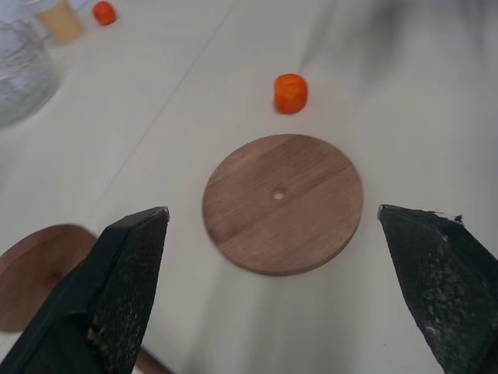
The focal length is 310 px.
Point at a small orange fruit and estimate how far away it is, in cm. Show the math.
Position in the image: (291, 86)
Edges: (291, 73), (291, 113)
Span in pixels = 113 - 73 = 40 px
Actual span ≈ 4.3 cm
Distance = focal length * actual span / span in pixels = 310 * 4.3 / 40 = 33.3 cm
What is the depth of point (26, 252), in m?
0.216
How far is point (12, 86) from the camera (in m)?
0.463
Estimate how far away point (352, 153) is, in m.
0.300
